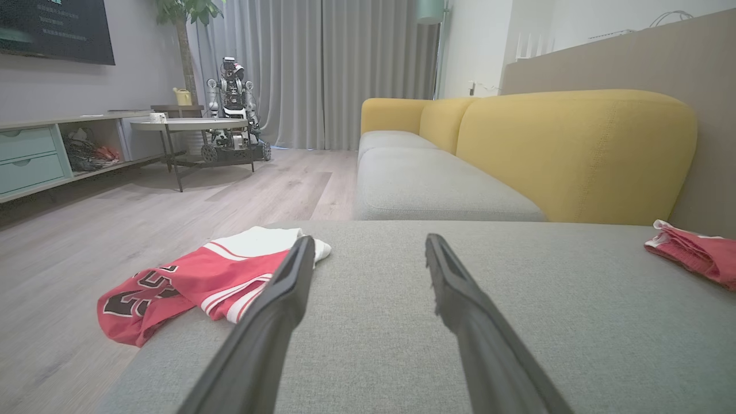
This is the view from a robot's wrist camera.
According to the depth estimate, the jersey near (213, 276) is 0.35 m from the camera.
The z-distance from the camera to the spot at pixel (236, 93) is 2.53 m.
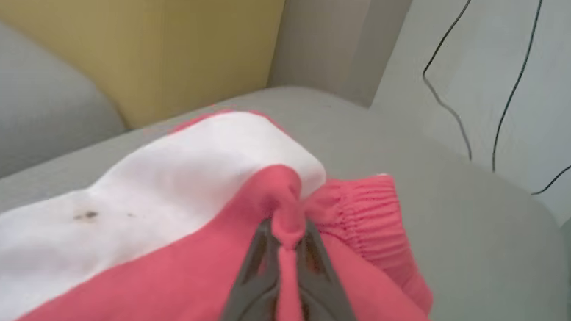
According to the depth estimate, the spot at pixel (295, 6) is 0.67 m from the camera.
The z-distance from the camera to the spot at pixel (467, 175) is 0.55 m.
